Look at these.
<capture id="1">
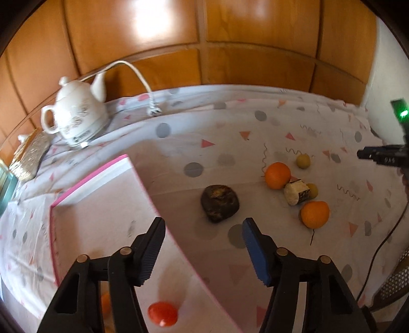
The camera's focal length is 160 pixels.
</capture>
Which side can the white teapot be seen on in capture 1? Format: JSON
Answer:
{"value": "left"}
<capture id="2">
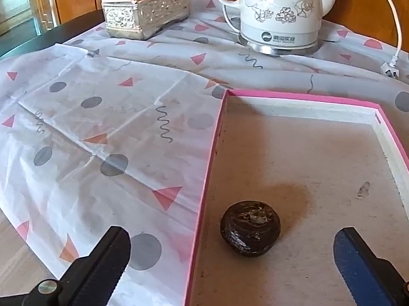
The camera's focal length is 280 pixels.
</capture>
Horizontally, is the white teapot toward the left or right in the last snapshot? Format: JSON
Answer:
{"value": "right"}
